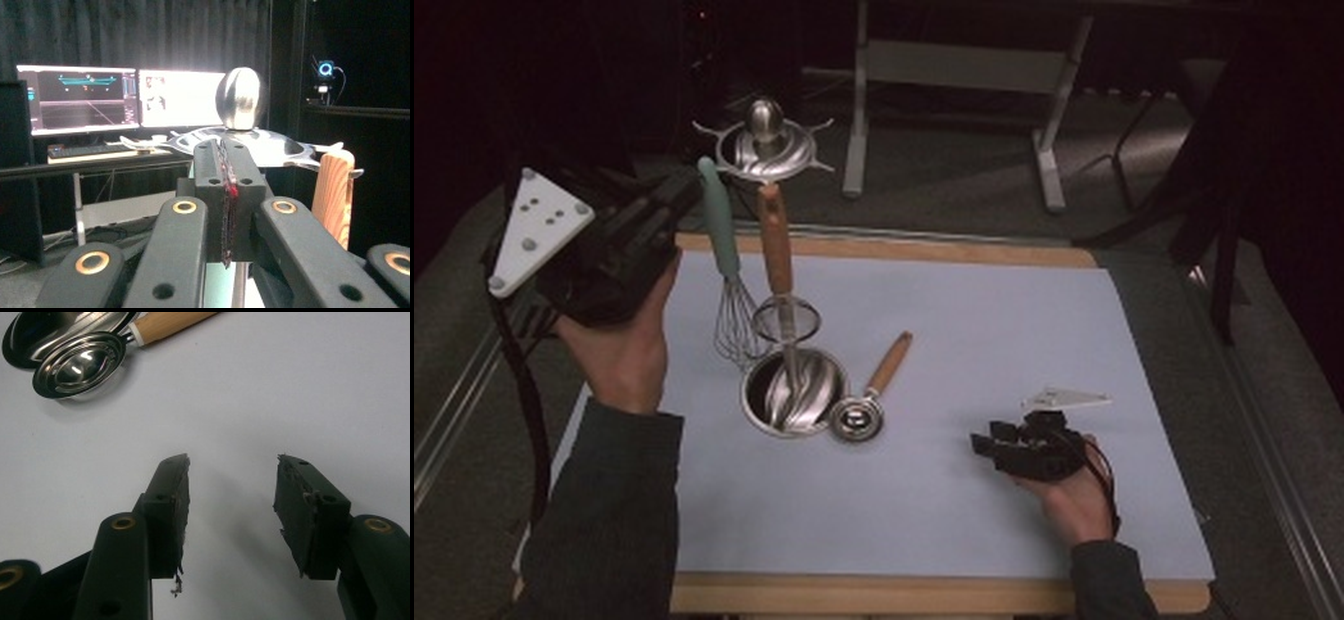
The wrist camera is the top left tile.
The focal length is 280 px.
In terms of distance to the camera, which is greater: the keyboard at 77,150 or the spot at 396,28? The keyboard at 77,150
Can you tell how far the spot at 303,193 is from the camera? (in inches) 61.5 inches
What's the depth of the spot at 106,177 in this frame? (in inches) 73.5 inches
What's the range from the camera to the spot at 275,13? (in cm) 144.7 centimeters
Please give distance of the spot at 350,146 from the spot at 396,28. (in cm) 51.7 centimeters
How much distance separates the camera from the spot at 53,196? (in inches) 74.8 inches
